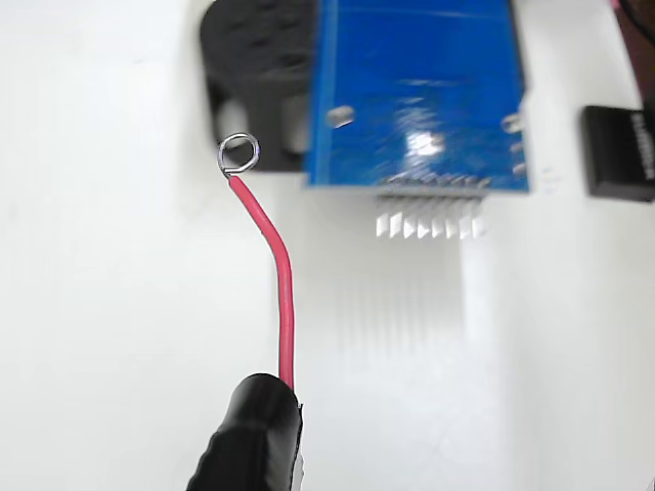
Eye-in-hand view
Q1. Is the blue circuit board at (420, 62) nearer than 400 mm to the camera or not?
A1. yes

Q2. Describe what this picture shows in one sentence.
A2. A black-handled tool with a red stem and a small metal loop at its tip reaches over a white surface toward a blue circuit board with metal pins and some black objects.

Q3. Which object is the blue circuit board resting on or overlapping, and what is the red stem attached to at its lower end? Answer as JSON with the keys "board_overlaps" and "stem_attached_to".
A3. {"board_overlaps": "black object", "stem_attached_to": "black handle"}

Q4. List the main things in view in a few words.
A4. Blue circuit board, red wire tool with a metal loop, black objects, white surface

